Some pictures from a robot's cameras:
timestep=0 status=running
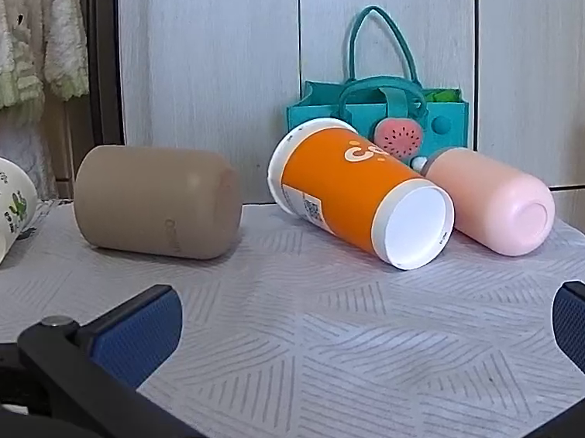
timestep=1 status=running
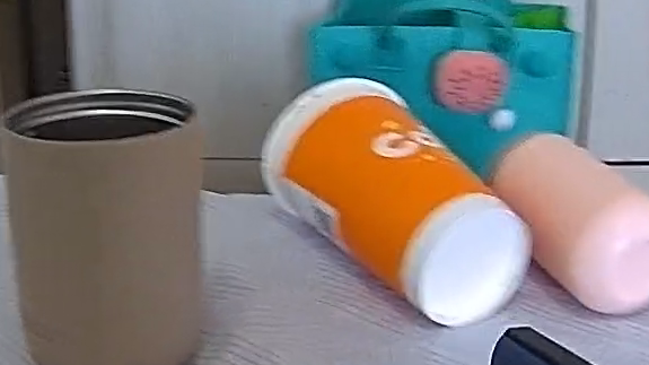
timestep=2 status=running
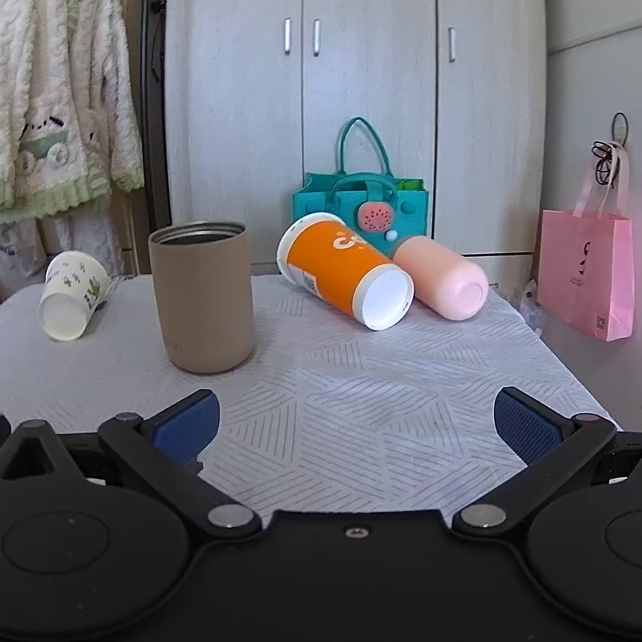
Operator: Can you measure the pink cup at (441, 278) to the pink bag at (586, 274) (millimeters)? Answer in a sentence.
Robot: A string stretched from the pink cup at (441, 278) to the pink bag at (586, 274) would measure 644 millimeters.
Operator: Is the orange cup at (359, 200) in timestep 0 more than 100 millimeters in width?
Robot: no
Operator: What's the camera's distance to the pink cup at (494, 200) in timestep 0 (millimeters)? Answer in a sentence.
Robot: The distance between the camera and the pink cup at (494, 200) in timestep 0 comes out to 382 millimeters.
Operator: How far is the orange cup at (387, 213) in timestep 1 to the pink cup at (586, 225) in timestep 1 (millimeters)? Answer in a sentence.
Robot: The real-world distance between the orange cup at (387, 213) in timestep 1 and the pink cup at (586, 225) in timestep 1 is approximately 91 millimeters.
